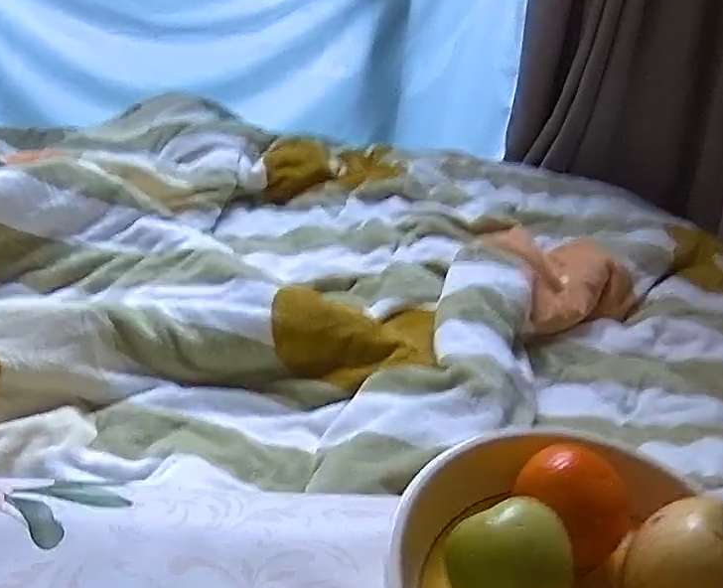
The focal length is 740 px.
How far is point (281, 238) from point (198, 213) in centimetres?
11.8

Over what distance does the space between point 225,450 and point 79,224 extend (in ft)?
1.234

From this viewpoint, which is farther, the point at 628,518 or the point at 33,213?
the point at 33,213

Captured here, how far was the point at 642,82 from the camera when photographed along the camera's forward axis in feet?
4.447

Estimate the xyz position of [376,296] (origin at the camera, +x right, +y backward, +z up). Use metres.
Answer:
(0.018, -0.861, -0.003)

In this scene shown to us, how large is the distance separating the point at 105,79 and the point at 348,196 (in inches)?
24.76

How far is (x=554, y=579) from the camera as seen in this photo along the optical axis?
27.7 centimetres

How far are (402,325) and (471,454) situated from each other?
1.531 ft

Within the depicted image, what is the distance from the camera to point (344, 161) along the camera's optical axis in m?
1.193

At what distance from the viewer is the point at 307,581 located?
0.304 metres

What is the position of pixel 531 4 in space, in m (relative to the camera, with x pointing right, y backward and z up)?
(0.336, -1.315, 0.559)

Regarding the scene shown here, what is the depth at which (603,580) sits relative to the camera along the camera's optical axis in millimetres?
322

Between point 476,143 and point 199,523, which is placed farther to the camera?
point 476,143

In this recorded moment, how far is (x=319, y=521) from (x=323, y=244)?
650mm

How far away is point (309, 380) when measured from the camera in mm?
706

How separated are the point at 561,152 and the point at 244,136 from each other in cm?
62.5

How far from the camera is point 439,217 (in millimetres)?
1016

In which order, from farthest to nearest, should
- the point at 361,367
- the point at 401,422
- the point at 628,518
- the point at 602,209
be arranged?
the point at 602,209
the point at 361,367
the point at 401,422
the point at 628,518

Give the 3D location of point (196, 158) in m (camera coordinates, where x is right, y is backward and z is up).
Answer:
(-0.235, -1.074, 0.206)

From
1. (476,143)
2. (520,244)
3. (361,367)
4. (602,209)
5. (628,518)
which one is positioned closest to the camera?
(628,518)

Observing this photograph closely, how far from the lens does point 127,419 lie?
2.083 feet

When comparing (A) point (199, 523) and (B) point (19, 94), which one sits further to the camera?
(B) point (19, 94)

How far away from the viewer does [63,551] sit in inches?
11.58
